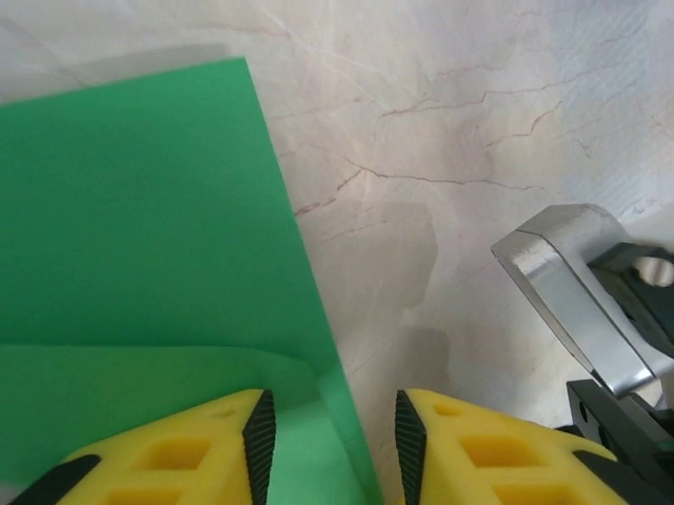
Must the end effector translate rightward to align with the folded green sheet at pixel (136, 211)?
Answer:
No
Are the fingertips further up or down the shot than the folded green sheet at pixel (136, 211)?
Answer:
Down
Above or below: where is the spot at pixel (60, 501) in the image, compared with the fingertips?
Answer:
Below
